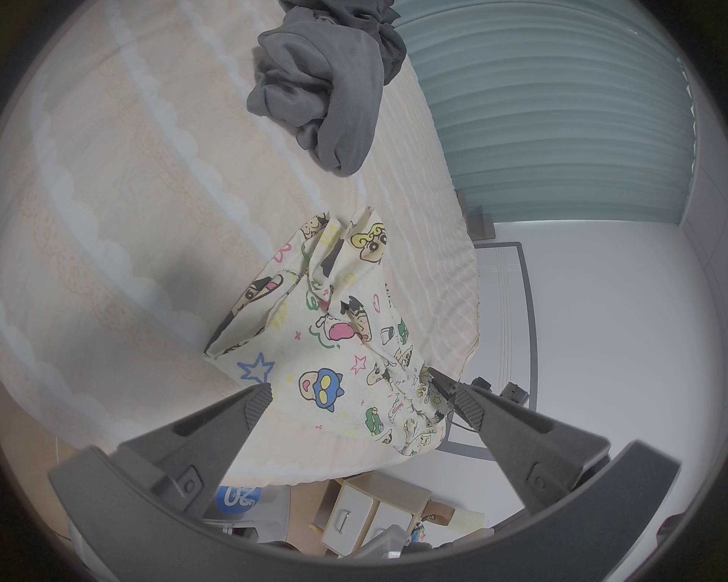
| the point at (398, 383) camera distance | 284 mm |
| more distant: the point at (318, 438) or the point at (503, 446) | the point at (318, 438) |
| depth at the point at (277, 132) | 138 mm |
| deeper object, the point at (388, 420) vs the point at (347, 438) | the point at (388, 420) |
| the point at (350, 215) distance from viewpoint | 221 mm |
